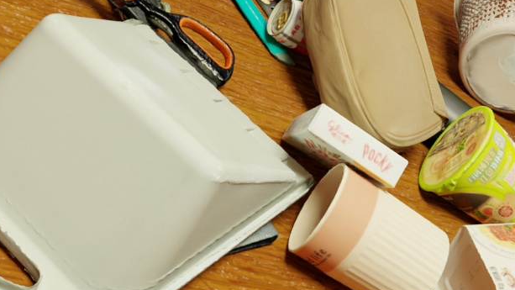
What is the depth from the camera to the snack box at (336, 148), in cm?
68.4
